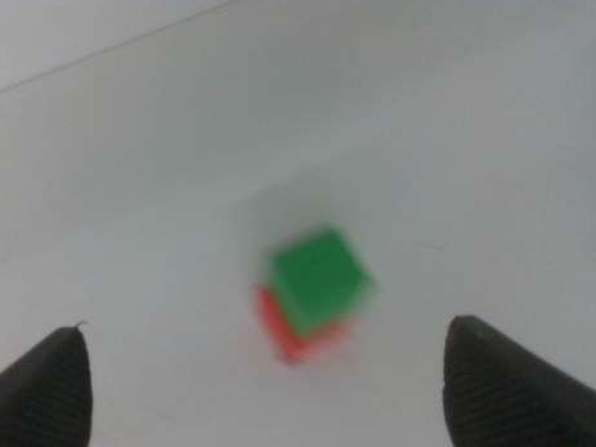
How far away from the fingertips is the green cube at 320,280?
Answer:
9.7 inches
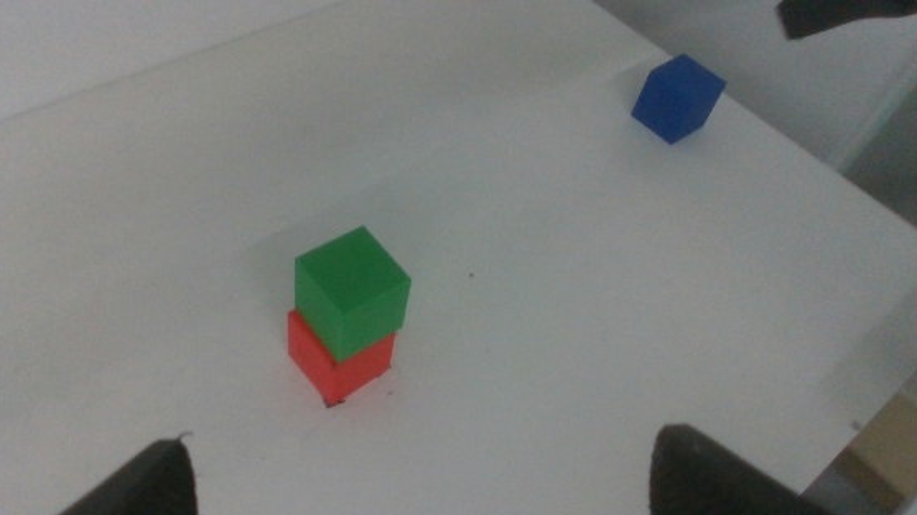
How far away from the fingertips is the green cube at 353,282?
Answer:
12.3 inches
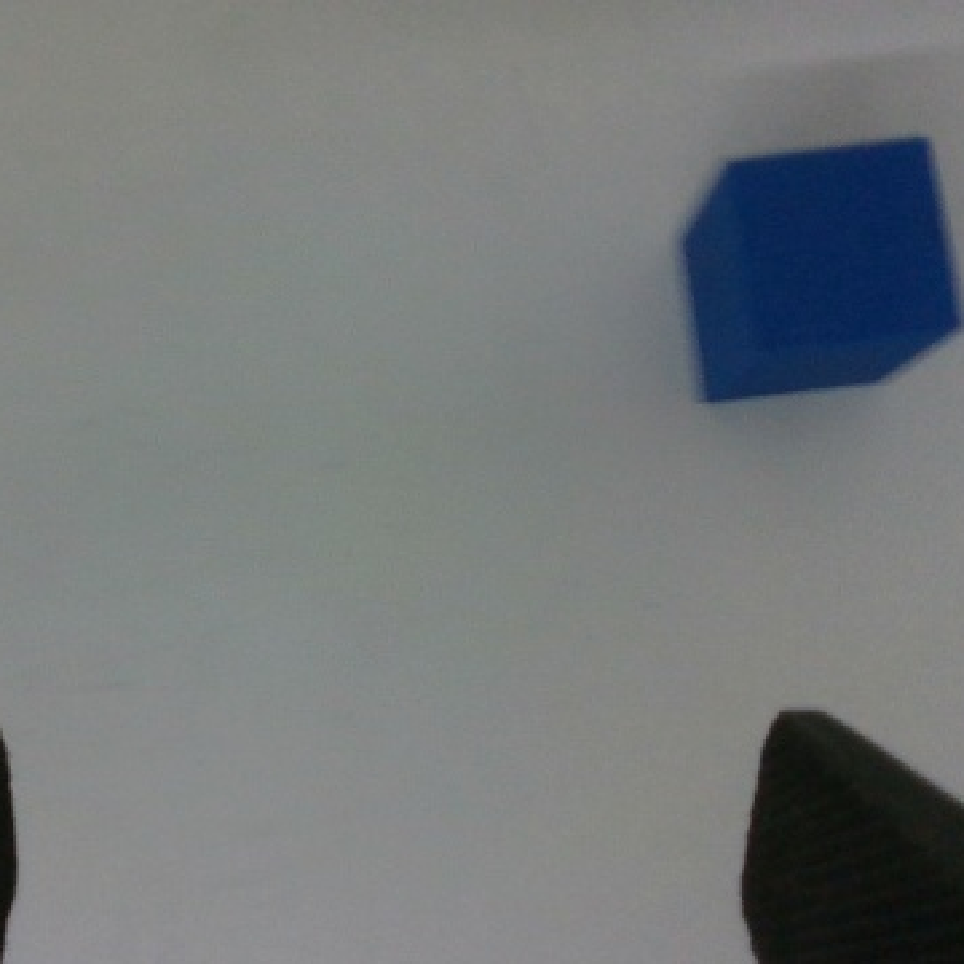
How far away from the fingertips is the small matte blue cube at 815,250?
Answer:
8.5 inches
